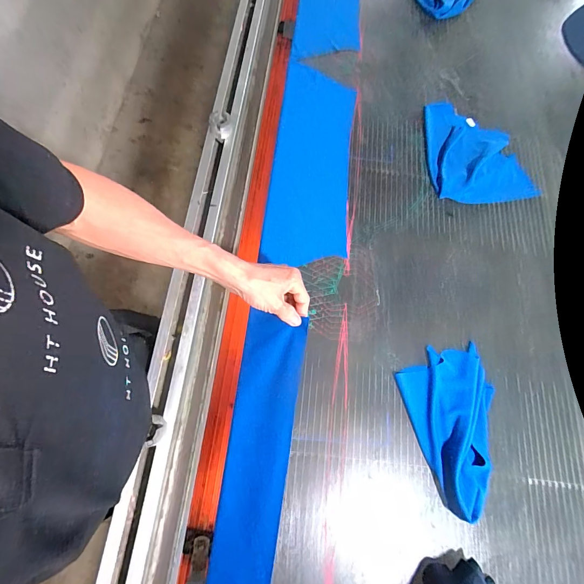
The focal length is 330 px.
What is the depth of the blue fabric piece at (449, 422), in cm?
49.5
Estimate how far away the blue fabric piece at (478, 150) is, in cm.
67.2
